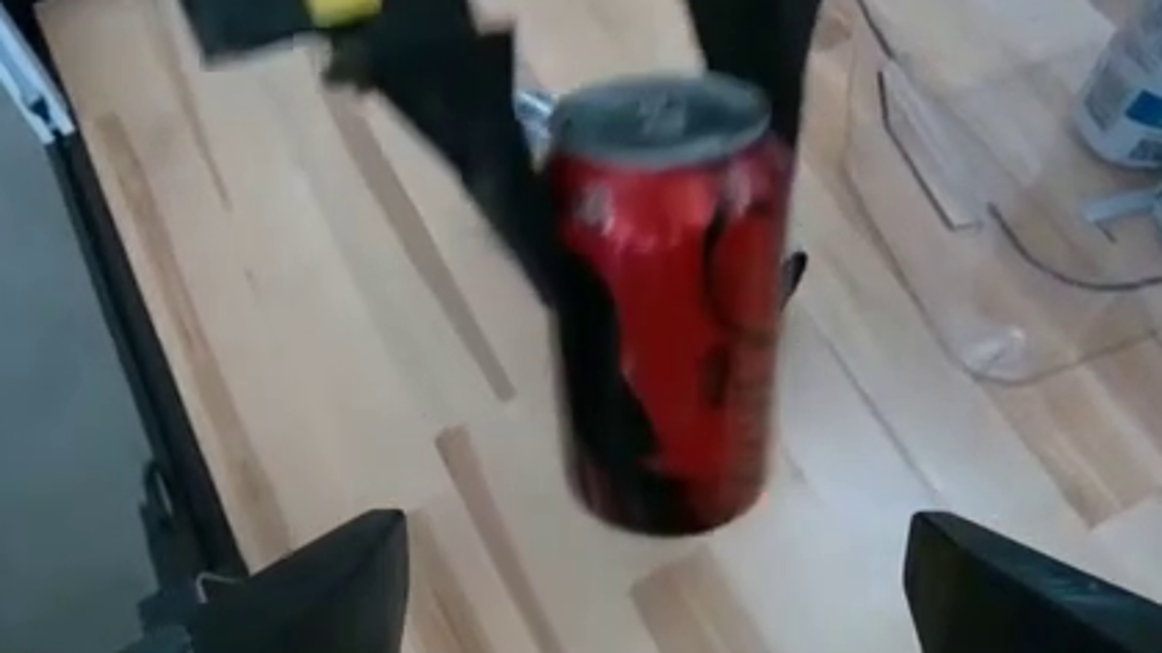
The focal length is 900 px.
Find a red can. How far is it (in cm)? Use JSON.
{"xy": [673, 311], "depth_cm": 22.2}
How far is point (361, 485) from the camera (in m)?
0.41
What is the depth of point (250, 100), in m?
0.50
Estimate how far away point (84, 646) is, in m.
1.28
